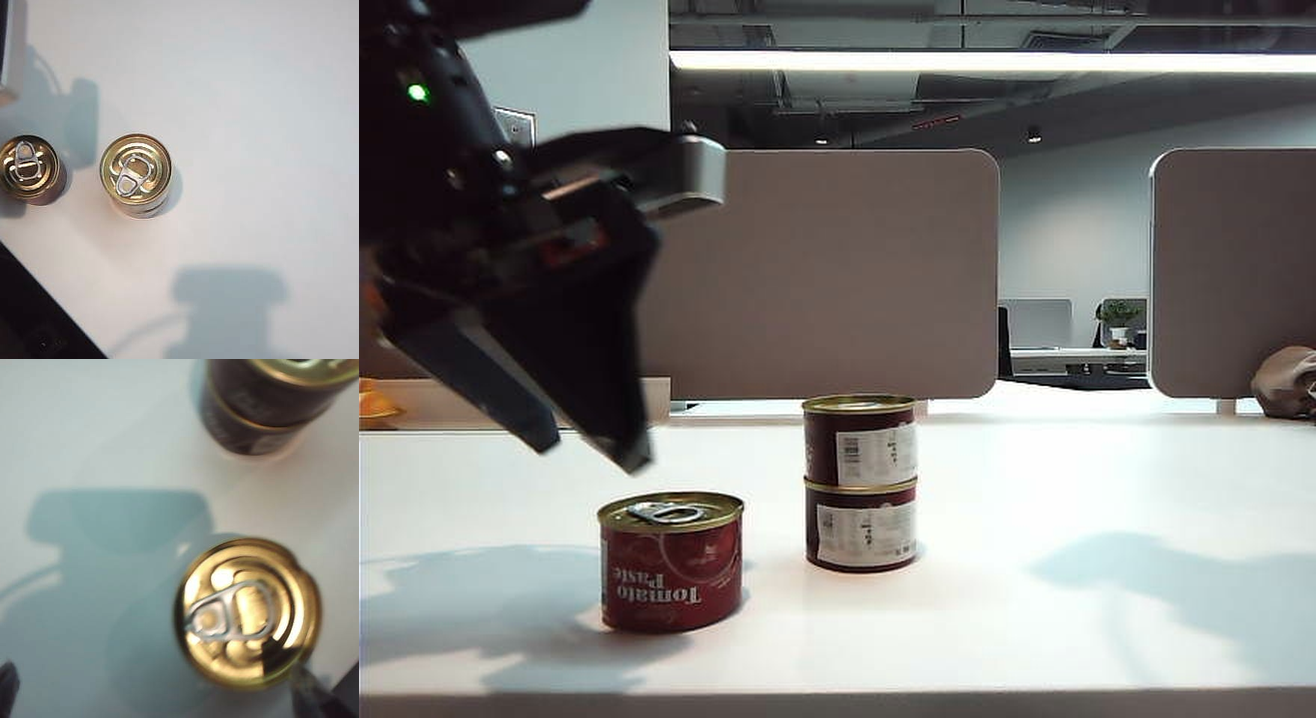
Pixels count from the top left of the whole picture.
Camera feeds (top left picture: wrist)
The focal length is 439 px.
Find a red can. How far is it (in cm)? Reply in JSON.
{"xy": [29, 167], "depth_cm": 36.5}
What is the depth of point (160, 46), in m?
0.413
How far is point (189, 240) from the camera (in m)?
0.389
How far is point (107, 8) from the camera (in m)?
0.420
